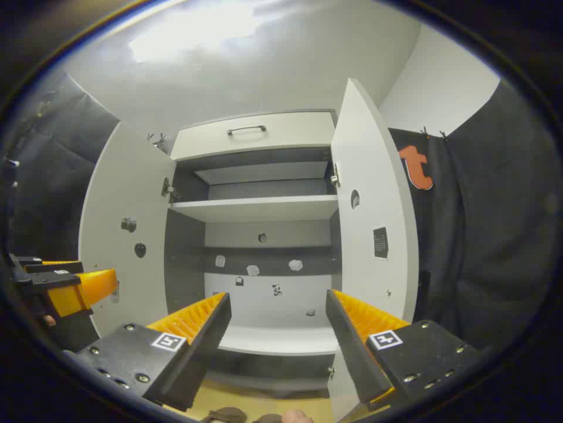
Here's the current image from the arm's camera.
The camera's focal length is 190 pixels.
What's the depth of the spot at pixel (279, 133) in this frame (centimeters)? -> about 48.0 centimeters
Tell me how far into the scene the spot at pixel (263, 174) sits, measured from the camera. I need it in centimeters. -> about 66.0 centimeters
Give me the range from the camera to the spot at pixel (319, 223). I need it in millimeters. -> about 708 millimeters
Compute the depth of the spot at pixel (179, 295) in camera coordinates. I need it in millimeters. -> about 490 millimeters
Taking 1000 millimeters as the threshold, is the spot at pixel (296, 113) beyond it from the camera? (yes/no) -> no
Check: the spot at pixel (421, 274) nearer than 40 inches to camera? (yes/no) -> yes
